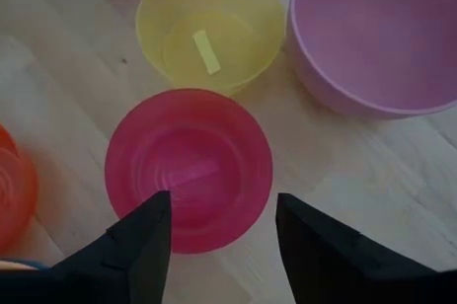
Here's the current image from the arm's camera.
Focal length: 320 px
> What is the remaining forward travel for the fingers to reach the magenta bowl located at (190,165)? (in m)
0.153
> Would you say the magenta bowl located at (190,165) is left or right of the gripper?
left
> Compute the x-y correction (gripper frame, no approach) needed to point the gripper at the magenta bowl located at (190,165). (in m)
left 0.013 / down 0.051
